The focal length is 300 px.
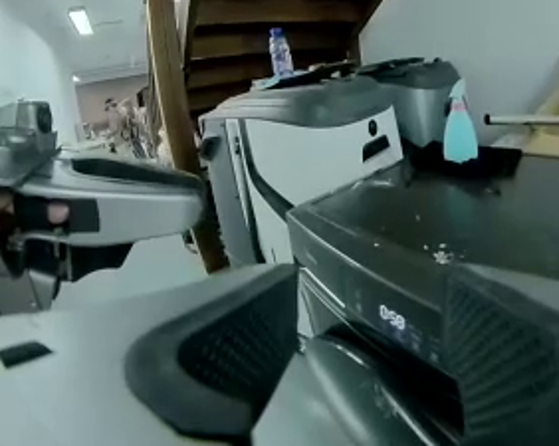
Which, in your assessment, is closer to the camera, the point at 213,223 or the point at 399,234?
the point at 399,234

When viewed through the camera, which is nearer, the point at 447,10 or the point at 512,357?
the point at 512,357

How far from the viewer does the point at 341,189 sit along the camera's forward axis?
0.656 metres

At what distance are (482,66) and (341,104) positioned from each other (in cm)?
108.6

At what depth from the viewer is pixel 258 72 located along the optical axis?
189.2 cm

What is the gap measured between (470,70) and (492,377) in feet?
5.714

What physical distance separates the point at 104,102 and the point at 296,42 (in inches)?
154.48

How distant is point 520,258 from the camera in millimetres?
310

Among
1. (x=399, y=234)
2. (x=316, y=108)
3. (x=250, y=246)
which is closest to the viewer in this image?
(x=399, y=234)

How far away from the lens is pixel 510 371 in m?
0.070

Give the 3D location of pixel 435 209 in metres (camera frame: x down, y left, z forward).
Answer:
(-0.011, -0.264, 0.478)

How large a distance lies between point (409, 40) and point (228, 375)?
1961 mm

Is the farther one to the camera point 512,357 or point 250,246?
point 250,246

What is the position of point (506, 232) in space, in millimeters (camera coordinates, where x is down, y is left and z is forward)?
(36, -314, 358)

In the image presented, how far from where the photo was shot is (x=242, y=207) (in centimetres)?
104.1

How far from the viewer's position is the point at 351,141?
805 mm

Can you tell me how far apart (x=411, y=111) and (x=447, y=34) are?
650 mm

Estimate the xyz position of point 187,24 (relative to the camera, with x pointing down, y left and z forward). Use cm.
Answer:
(-89.0, 49.7, 123.8)

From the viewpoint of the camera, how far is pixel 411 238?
0.425m

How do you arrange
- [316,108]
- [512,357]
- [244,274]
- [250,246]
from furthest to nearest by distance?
[250,246] > [316,108] > [244,274] > [512,357]

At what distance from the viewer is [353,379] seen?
488 millimetres

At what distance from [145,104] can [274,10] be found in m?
2.323

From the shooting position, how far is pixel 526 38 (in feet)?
3.008
